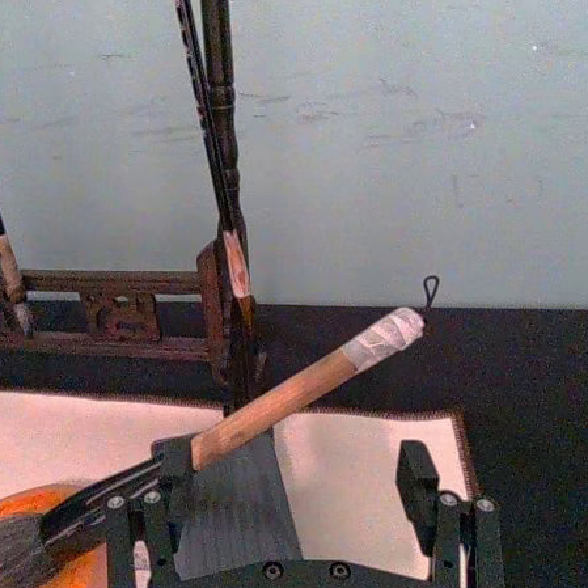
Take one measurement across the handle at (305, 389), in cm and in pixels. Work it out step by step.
Physical span ≈ 1.2 cm
Edge pixels: (296, 375), (313, 401)
Apparent span = √((313 − 296)² + (401 − 375)²) = 31 px
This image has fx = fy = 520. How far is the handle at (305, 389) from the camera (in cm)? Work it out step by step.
Distance from the camera = focal length × physical span ÷ apparent span = 520 × 1.2 ÷ 31 = 20.1 cm
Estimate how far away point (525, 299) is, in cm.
44.4
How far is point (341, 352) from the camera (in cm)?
21.1
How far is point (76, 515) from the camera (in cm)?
22.4
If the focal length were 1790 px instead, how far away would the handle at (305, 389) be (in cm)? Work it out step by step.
Distance from the camera = focal length × physical span ÷ apparent span = 1790 × 1.2 ÷ 31 = 69.3 cm
